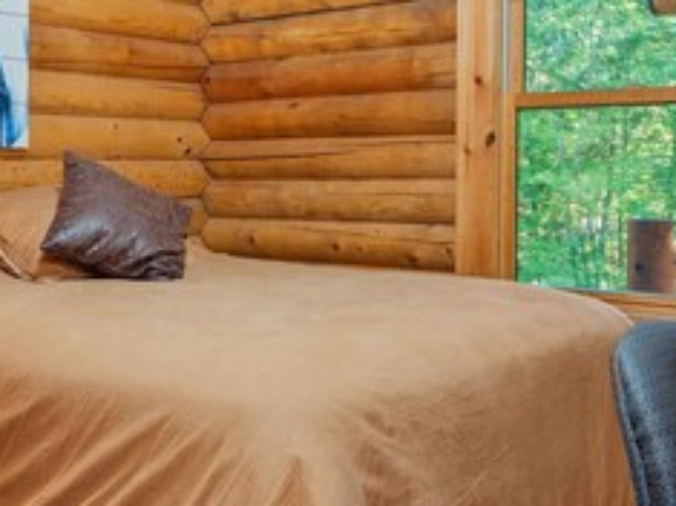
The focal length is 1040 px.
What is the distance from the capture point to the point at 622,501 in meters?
2.95

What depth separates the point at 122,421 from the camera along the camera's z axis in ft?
6.81

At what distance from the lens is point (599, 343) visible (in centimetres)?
293

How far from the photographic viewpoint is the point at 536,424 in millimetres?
2535

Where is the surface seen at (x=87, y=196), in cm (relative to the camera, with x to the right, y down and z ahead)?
(-86, -19, 350)

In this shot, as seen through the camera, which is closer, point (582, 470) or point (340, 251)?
point (582, 470)

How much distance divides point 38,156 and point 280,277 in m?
1.36

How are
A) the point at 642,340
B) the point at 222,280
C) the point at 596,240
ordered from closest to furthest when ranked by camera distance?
the point at 642,340 → the point at 222,280 → the point at 596,240

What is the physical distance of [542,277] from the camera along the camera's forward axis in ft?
13.7

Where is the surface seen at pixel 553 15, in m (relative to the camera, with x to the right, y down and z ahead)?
(0.84, -0.93, 4.13)

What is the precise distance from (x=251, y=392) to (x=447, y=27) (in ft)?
8.73

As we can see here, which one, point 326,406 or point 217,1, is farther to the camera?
point 217,1

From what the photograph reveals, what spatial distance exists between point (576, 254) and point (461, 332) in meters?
1.69

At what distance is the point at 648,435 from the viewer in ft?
5.56

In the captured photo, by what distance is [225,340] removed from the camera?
233 centimetres

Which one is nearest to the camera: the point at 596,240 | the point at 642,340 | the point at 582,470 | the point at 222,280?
the point at 642,340

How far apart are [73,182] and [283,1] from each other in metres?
1.68

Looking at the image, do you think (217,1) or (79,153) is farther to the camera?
(217,1)

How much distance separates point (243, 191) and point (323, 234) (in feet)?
1.77

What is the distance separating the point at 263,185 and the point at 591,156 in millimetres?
1578

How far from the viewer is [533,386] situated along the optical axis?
2572 mm

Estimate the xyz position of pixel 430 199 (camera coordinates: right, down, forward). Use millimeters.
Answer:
(373, -225, 4372)

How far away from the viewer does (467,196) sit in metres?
4.21
